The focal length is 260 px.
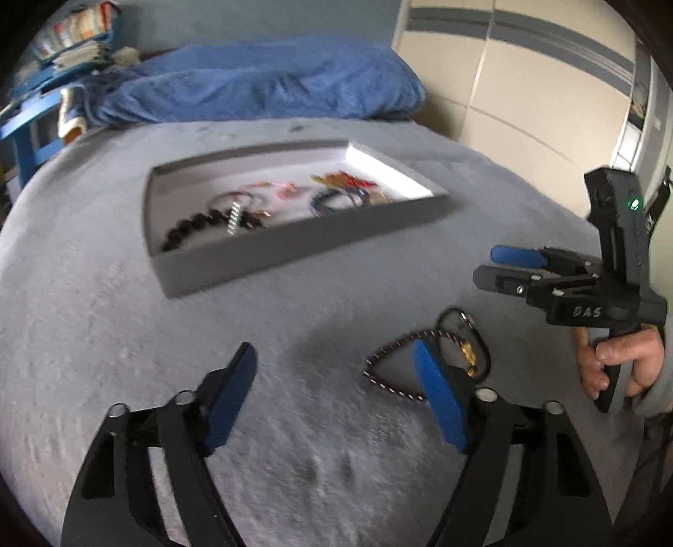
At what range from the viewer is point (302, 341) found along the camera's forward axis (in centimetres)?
14.6

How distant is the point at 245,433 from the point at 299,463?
0.095 ft

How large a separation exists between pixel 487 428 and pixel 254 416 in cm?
10.2

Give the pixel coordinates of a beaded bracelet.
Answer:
(393, 371)

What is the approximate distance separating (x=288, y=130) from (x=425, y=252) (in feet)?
1.462

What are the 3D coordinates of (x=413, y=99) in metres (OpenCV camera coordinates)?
(0.302, -0.701, 0.811)

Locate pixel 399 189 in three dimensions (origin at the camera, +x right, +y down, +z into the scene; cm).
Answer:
(8.3, -11.8, 32.1)

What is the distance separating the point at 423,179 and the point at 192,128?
0.589m

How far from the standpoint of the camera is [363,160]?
14.07 inches

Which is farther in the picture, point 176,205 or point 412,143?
point 412,143

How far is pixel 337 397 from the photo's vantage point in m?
0.124

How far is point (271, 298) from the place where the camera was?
16.5 centimetres

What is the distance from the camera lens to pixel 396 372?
140 mm

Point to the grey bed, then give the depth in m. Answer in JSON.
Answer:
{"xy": [126, 319], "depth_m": 0.127}

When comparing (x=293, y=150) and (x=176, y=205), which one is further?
(x=293, y=150)

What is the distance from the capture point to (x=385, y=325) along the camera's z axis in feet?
0.536

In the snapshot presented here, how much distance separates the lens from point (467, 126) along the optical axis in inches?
47.61

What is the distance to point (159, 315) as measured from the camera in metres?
0.137

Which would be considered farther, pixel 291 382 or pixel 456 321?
pixel 456 321
